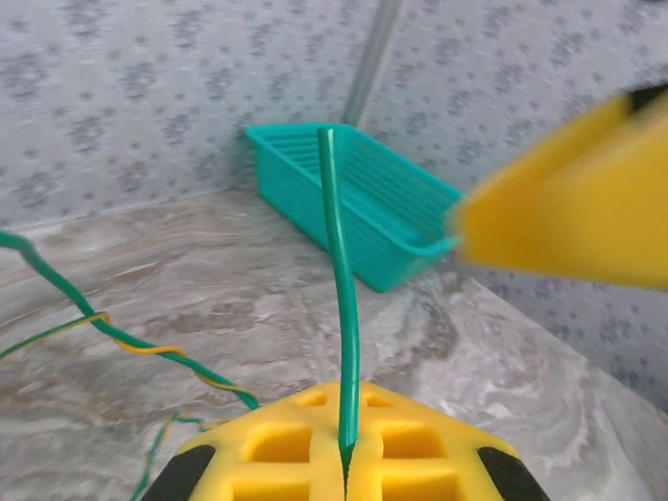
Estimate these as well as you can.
Prompt: Compute the depth of the spot at pixel column 451, row 61 in camera coordinates. Measure in m.
Response: around 0.688 metres

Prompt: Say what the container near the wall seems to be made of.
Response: It seems to be made of plastic.

Prompt: depth of the teal basket at column 360, row 214
Measure in m.
Response: around 0.516 metres

Prompt: please estimate depth for the tabletop at column 209, row 271
Measure in m.
Response: around 0.501 metres

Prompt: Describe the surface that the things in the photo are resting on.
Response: A grey-brown, marble-patterned surface

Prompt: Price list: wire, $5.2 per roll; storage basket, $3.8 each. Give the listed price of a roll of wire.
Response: $5.2 per roll

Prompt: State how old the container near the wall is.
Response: I can't tell how old it is from the photo.

Prompt: Could you estimate how far the spot at pixel column 134, row 382 is from the camera? Measure in m.
Response: around 0.357 metres

